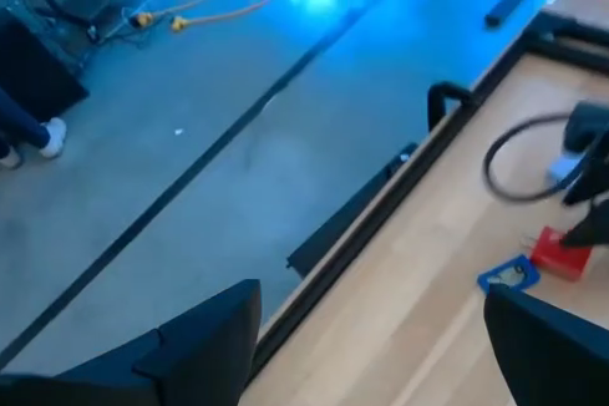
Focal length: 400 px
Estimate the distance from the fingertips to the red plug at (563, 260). about 42.8 centimetres
